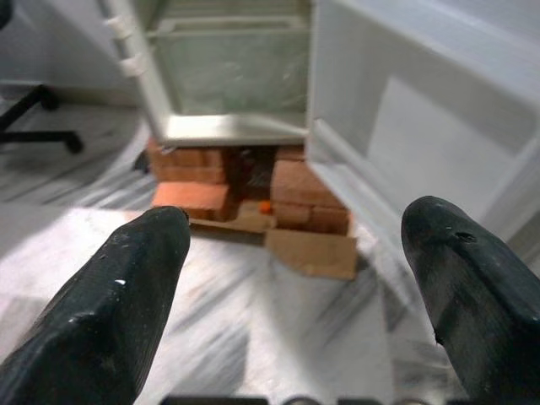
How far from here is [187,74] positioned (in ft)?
2.640

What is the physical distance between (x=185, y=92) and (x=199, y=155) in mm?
160

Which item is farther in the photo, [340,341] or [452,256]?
[340,341]

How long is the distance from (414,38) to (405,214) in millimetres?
358

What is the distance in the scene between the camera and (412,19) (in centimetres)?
38.9

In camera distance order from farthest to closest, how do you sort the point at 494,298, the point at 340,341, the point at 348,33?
the point at 340,341
the point at 348,33
the point at 494,298

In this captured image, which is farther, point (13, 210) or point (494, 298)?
point (13, 210)

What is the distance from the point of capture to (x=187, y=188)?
958mm

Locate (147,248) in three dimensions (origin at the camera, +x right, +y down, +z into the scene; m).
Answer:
(-0.026, 0.010, 0.072)

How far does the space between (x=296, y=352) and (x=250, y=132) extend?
1.721ft

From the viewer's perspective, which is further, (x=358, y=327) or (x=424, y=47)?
(x=358, y=327)

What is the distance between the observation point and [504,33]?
0.324 metres

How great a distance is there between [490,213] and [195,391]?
65.4 centimetres

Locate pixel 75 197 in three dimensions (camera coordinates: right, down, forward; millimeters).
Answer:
(-603, -12, 1042)

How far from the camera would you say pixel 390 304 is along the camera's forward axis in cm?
82.4

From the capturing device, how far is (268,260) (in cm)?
89.6

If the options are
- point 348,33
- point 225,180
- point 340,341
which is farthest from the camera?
point 225,180

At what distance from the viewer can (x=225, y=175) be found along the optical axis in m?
0.954

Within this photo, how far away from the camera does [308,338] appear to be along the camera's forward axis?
78.1 centimetres

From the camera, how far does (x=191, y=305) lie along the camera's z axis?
829 mm

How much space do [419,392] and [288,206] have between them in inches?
19.27

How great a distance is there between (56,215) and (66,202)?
4.8cm

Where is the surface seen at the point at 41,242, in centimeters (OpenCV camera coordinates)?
(-64.4, 11.4, 94.8)
